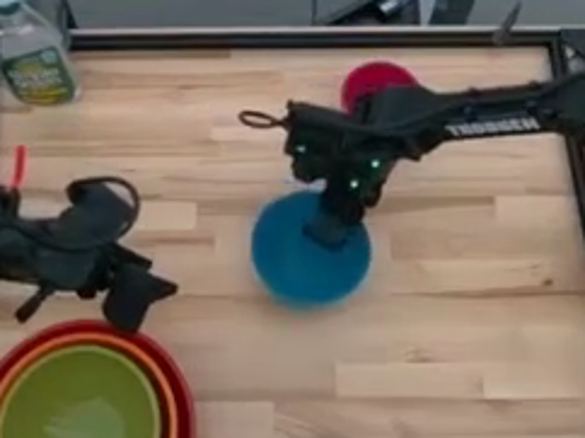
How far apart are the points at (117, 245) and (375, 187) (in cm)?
30.6
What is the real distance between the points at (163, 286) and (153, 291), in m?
0.075
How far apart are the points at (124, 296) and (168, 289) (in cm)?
9.4
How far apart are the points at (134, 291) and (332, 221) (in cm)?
29.3
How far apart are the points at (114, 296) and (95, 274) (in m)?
0.041
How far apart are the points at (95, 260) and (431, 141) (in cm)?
36.2
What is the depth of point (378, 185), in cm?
91.3
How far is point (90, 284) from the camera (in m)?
0.772
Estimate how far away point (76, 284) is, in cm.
76.3
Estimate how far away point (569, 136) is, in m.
0.721
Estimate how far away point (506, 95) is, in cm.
74.4
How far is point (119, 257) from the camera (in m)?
0.854
